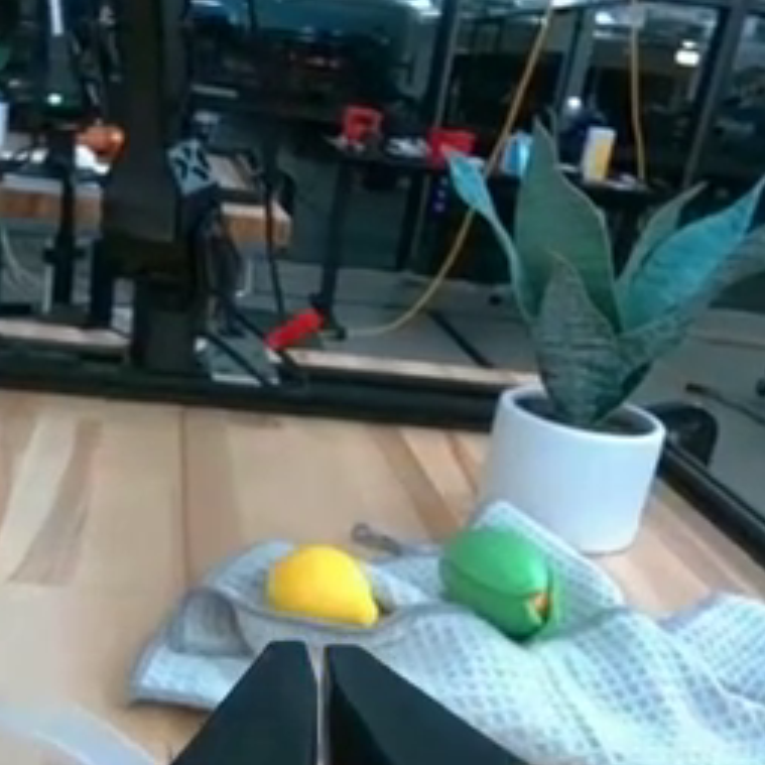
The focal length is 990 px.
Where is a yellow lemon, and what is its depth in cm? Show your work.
Position in the image: (315, 585)
Endpoints: (271, 572), (369, 592)
Size in pixels = sqrt((369 - 271)^2 + (592 - 572)^2) = 100 px
True size: about 4.4 cm
Depth = focal length * true size / size in pixels = 990 * 4.4 / 100 = 43.6 cm
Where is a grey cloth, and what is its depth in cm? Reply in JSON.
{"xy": [684, 712], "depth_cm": 40.2}
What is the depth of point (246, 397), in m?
0.745
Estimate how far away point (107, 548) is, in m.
0.517
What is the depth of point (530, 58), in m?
4.382
